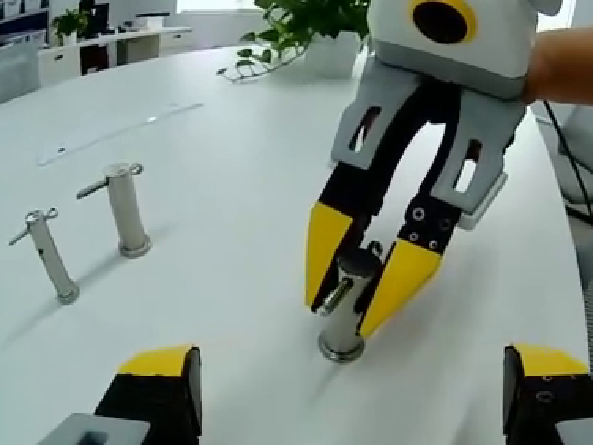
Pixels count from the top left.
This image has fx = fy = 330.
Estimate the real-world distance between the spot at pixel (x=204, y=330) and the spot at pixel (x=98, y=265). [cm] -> About 10.0 cm.
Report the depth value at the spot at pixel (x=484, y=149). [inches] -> Its depth is about 5.0 in.
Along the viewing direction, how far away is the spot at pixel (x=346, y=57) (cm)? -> Approximately 73.8 cm.
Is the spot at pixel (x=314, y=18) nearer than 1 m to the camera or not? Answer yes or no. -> Yes.
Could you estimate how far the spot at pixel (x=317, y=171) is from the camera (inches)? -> Estimated at 13.6 in.
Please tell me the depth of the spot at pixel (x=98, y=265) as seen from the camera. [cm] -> 20.9 cm, roughly.
